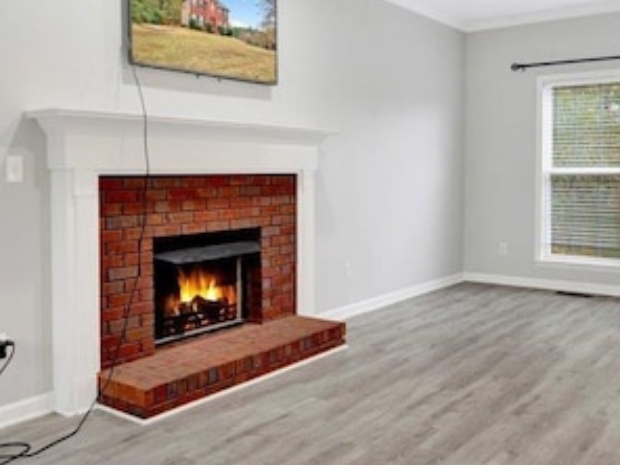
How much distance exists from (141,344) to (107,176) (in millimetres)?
954

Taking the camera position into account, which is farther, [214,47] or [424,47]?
[424,47]

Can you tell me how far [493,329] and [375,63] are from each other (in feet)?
7.90

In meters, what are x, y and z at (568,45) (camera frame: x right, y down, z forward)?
(2.47, -1.78, 7.02)

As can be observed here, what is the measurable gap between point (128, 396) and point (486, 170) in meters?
5.19

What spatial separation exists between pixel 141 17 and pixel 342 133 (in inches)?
85.6

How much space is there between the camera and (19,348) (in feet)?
11.2

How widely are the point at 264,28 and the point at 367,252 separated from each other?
2152mm

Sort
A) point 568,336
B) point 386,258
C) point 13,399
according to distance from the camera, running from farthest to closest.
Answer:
point 386,258 → point 568,336 → point 13,399

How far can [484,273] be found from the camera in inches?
302

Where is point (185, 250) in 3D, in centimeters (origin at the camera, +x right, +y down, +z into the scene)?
(-76, 11, 429)

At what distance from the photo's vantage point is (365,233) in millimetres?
6044

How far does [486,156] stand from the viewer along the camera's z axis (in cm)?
759

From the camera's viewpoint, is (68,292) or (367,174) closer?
(68,292)

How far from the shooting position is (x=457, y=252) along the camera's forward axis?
7.66m

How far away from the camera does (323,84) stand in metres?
5.46

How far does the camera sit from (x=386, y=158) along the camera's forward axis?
6.30 meters

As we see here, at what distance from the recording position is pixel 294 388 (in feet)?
12.8

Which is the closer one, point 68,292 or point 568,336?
point 68,292

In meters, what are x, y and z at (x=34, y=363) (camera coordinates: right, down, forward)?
(-1.37, 0.65, 3.47)

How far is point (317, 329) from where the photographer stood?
15.1 ft

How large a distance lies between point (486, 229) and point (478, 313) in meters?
1.80

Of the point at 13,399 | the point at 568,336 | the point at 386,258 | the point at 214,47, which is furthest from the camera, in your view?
the point at 386,258
